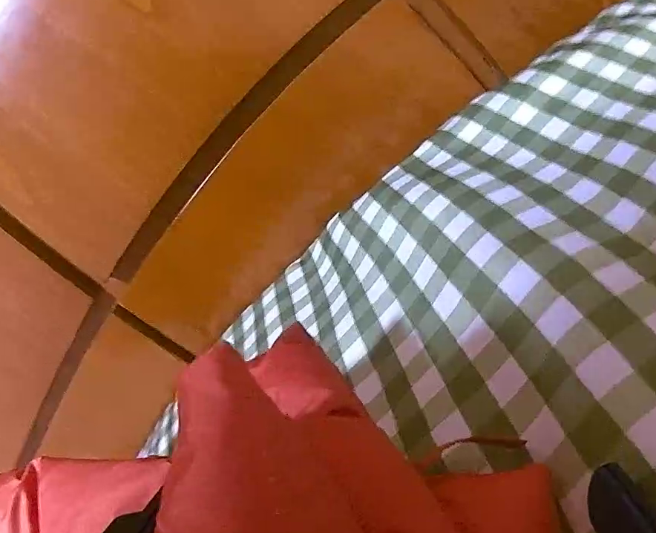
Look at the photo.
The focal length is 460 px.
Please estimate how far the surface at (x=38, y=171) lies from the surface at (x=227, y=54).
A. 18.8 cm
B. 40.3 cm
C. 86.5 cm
A
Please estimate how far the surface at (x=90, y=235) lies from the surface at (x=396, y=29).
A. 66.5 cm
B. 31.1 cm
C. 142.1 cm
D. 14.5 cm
B
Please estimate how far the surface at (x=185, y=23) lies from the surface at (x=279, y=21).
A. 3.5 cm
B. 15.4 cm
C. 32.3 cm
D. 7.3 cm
D
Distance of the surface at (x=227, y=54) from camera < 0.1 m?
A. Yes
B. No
B
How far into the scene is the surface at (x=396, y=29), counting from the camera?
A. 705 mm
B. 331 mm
B
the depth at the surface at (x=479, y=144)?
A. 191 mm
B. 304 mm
B
